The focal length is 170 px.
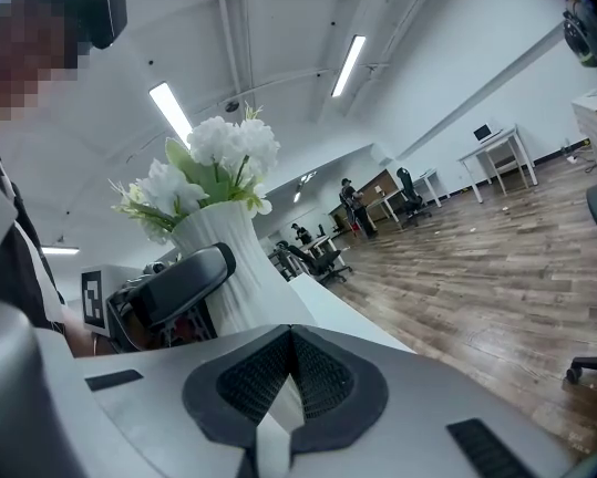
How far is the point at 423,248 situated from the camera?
6.407ft

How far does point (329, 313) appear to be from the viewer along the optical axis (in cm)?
35.8

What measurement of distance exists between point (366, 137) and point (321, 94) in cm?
160.8

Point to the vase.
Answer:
[254,287]

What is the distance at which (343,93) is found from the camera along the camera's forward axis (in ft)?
9.67

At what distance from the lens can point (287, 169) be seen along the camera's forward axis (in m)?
3.57

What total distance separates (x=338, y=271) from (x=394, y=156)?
10.435ft

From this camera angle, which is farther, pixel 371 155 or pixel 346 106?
pixel 371 155

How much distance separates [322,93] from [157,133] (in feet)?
10.60

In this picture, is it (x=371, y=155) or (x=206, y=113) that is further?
(x=371, y=155)

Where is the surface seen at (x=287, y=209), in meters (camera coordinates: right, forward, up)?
(-0.314, 4.758, 0.846)

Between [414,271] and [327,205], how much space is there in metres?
3.47

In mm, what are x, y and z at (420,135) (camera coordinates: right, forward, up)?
(2544, 2759, 2156)

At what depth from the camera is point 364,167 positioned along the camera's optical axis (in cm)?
473.4

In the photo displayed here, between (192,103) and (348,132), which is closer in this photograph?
(192,103)

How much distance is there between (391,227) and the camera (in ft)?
12.39

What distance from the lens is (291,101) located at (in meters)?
2.81

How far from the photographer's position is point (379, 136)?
364.9cm
